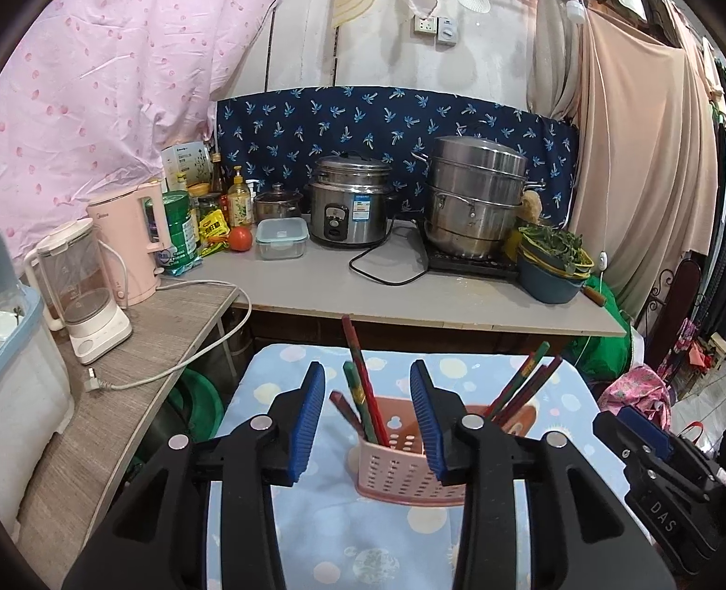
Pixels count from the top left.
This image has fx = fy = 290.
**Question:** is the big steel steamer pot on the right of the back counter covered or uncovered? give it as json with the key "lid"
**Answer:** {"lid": "covered"}

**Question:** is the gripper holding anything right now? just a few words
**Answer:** no, nothing held

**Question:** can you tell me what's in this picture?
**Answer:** a black gripper with blue finger pads is in front of a pink perforated basket of red and green sticks on a light blue dotted tablecloth, with a kitchen counter of pots, bottles and appliances behind it.

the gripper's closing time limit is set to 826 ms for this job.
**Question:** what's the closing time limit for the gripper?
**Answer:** the gripper's closing time limit is 826 ms.

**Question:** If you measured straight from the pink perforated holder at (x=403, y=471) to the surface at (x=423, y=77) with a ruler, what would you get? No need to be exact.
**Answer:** 121 cm

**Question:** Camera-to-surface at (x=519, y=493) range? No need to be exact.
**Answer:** 28 cm

